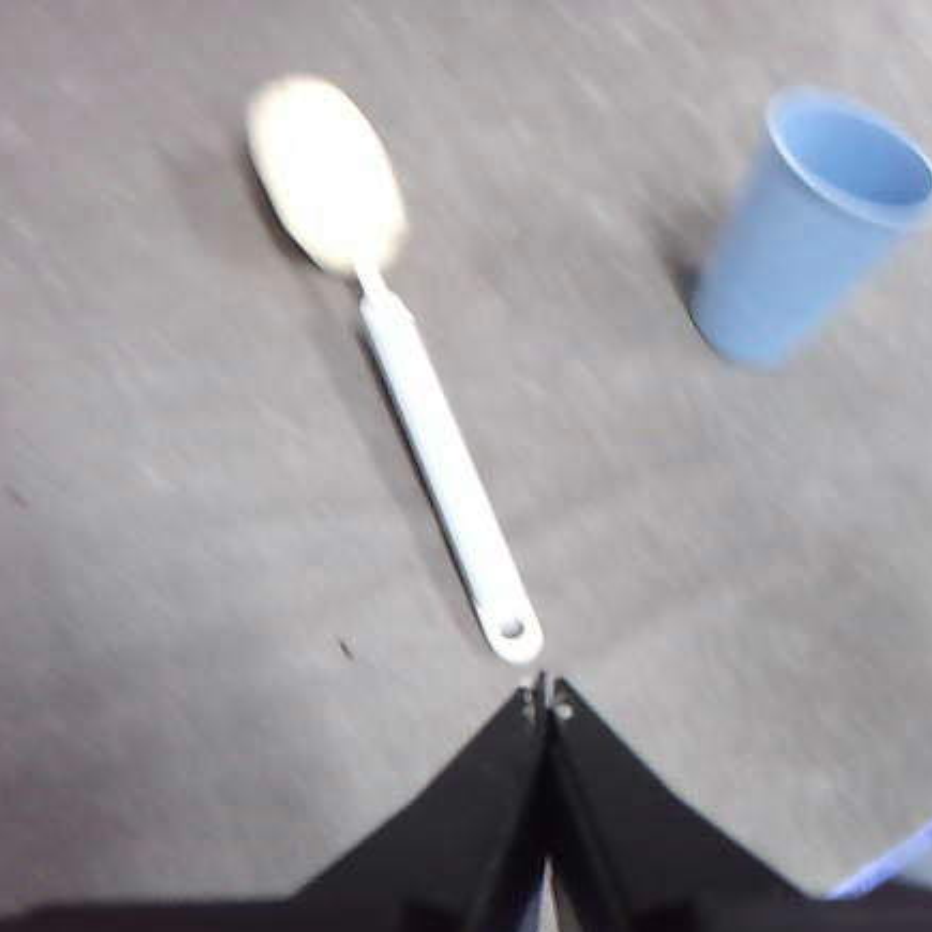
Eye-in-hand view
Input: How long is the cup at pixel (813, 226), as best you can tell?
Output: 0.133m
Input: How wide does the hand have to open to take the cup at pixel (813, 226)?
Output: 0.073m
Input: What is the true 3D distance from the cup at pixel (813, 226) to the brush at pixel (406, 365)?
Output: 0.191m
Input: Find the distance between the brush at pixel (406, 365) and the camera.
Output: 0.392m
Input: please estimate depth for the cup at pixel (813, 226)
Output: 0.432m
